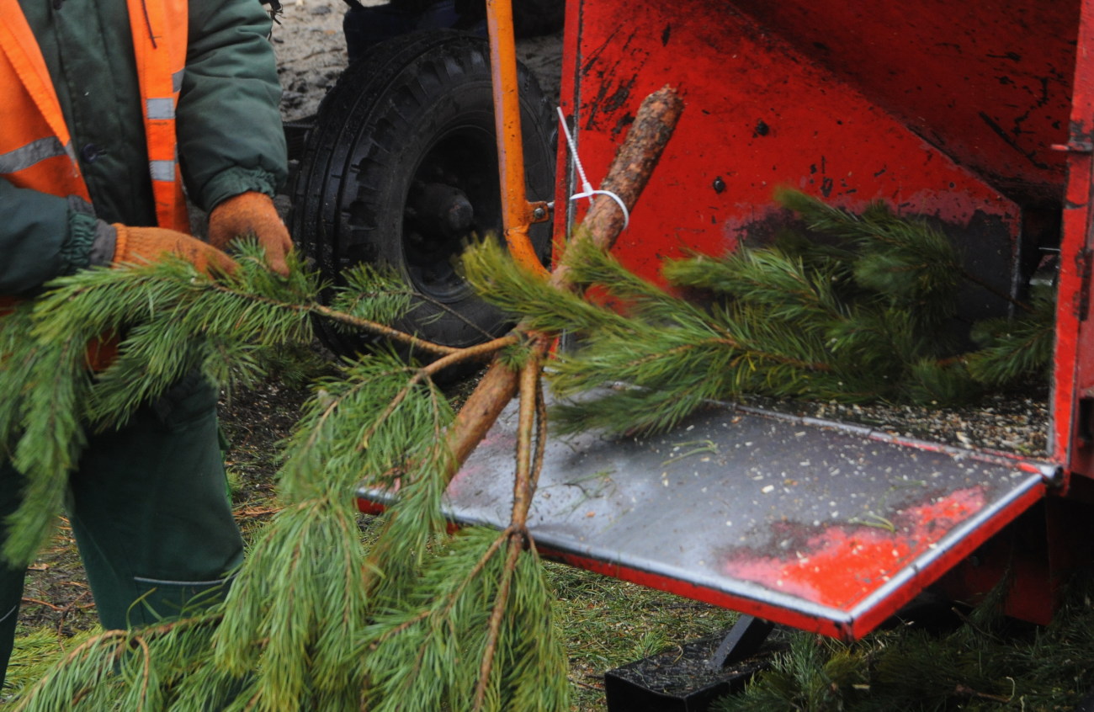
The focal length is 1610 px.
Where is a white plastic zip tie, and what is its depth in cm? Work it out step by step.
Position in the image: (582, 174)
Endpoints: (554, 108), (624, 229)
Span in pixels = sqrt((624 - 554)^2 + (229 - 108)^2) = 140 px
Actual span ≈ 20.9 cm
Distance from the camera = focal length * actual span / span in pixels = 1610 * 20.9 / 140 = 240.3 cm
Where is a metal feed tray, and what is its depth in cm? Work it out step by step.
Position in the image: (759, 513)
Endpoints: (365, 496), (1027, 507)
Span in pixels = sqrt((1027 - 365)^2 + (507 - 496)^2) = 662 px
Actual span ≈ 79.0 cm
Distance from the camera = focal length * actual span / span in pixels = 1610 * 79.0 / 662 = 192.1 cm
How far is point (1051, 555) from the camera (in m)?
2.24
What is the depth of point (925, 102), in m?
2.52
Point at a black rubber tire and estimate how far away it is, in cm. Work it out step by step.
Position in the image: (404, 149)
Endpoints: (367, 348), (438, 31)
Span in pixels = sqrt((438 - 367)^2 + (348 - 31)^2) = 325 px
Actual span ≈ 75.8 cm
Distance from the camera = focal length * actual span / span in pixels = 1610 * 75.8 / 325 = 375.5 cm
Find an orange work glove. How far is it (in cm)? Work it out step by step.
Position in the image: (168, 247)
Endpoints: (117, 238), (234, 262)
Span in pixels = sqrt((234 - 117)^2 + (262 - 238)^2) = 119 px
Actual span ≈ 15.5 cm
Distance from the camera = focal length * actual span / span in pixels = 1610 * 15.5 / 119 = 209.7 cm
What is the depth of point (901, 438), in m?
2.03
